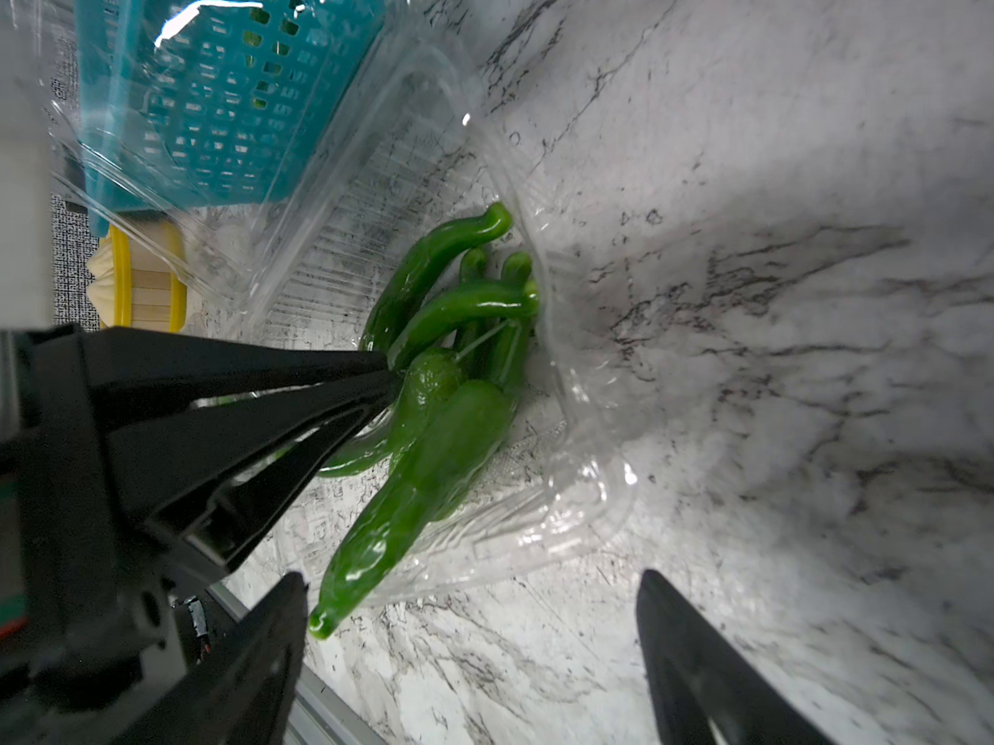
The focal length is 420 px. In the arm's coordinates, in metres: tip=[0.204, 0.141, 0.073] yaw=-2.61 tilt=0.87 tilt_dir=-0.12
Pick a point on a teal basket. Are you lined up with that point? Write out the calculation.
Teal basket: pixel (212, 84)
Going straight down, the gripper lands at: (603, 524)
Gap right in the image ≈ -0.158 m
Gap up in the image ≈ 0.173 m
Image right, in the arm's axes = (cos(yaw), sin(yaw)) = (cos(-2.61), sin(-2.61)) = (-0.862, -0.507)
Image up, in the arm's axes = (-sin(yaw), cos(yaw)) = (0.507, -0.862)
Move = gap right × image right + gap up × image up = -0.158 × (-0.862, -0.507) + 0.173 × (0.507, -0.862) = (0.224, -0.069) m
New position = tip + move = (0.204, 0.141) + (0.224, -0.069) = (0.428, 0.072) m
Length of the move = √(0.224² + (-0.069)²) = 0.234 m
Lined up (within 0.02 m)? 0.234 ≥ 0.02, so no
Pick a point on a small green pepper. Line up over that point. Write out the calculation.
Small green pepper: pixel (465, 234)
Going straight down, the gripper lands at: (603, 524)
Gap right in the image ≈ -0.053 m
Gap up in the image ≈ 0.100 m
Image right, in the arm's axes = (cos(yaw), sin(yaw)) = (cos(-2.61), sin(-2.61)) = (-0.862, -0.507)
Image up, in the arm's axes = (-sin(yaw), cos(yaw)) = (0.507, -0.862)
Move = gap right × image right + gap up × image up = -0.053 × (-0.862, -0.507) + 0.100 × (0.507, -0.862) = (0.096, -0.059) m
New position = tip + move = (0.204, 0.141) + (0.096, -0.059) = (0.300, 0.082) m
Length of the move = √(0.096² + (-0.059)²) = 0.113 m
Lined up before the move (within 0.02 m)? 0.113 ≥ 0.02, so no
